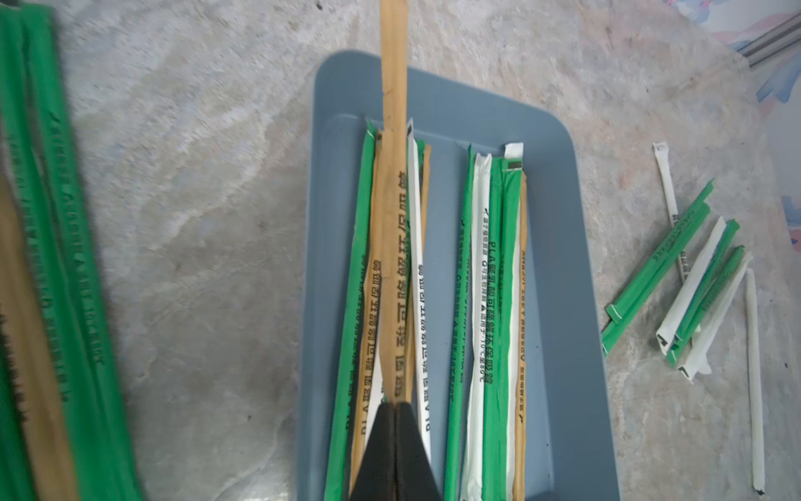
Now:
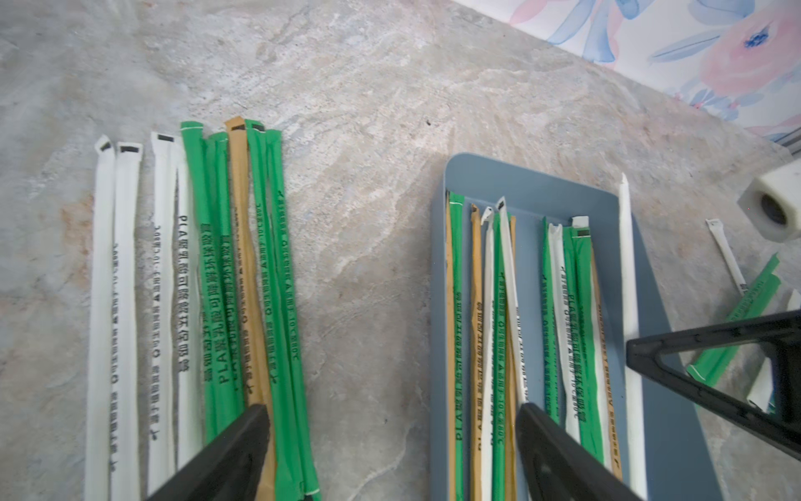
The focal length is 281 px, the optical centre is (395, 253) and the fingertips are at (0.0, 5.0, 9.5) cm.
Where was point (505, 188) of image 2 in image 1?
[421, 107]
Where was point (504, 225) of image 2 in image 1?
[411, 155]
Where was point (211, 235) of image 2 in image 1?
out of view
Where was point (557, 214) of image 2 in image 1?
[487, 141]
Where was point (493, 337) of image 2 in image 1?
[392, 301]
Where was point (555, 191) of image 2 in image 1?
[484, 109]
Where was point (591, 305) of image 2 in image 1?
[514, 252]
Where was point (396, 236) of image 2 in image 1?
[265, 177]
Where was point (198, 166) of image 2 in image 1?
out of view
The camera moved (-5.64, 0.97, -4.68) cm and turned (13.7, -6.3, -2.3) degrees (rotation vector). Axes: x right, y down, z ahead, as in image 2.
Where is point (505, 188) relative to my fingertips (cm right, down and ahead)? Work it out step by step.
Match in image 1: (421, 107)
Lens distortion: small
Without the rotation = (421, 107) rotated by (-13.7, 6.3, 2.3) degrees = (453, 184)
Parallax in x = 453 - 505 = -52 px
Pixels from centre = 453 - 395 = 58 px
Depth = (focal length × move right - pixels from centre × move ahead) / parallax = (281 × (-5.64) - 58 × (-4.68)) / (-52) = (-1584.84 - (-271.44)) / (-52) = -1313.4 / (-52) = 25.3 cm
Right of the camera ≈ 9.8 cm
Down from the camera ≈ -5.4 cm
From the fingertips = (right, down, depth) - fingertips = (9.8, -5.4, 25.3) - (0.0, 5.0, 9.5) = (9.8, -10.4, 15.8) cm
Between the fingers? no
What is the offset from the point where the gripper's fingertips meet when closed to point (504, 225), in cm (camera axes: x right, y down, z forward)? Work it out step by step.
Match in image 1: (411, 155)
Lens distortion: small
Without the rotation = (411, 155) rotated by (-13.7, 6.3, 2.3) degrees = (443, 226)
Parallax in x = 443 - 504 = -61 px
Pixels from centre = 443 - 395 = 48 px
Depth = (focal length × move right - pixels from centre × move ahead) / parallax = (281 × (-5.64) - 48 × (-4.68)) / (-61) = (-1584.84 - (-224.64)) / (-61) = -1360.2 / (-61) = 22.3 cm
Right of the camera = (x - centre x) × depth / focal length = (504 - 395) × 22.3 / 281 = 8.7 cm
Down from the camera = (y - centre y) × depth / focal length = (225 - 253) × 22.3 / 281 = -2.2 cm
From the fingertips = (right, down, depth) - fingertips = (8.7, -2.2, 22.3) - (0.0, 5.0, 9.5) = (8.7, -7.2, 12.8) cm
Between the fingers? no
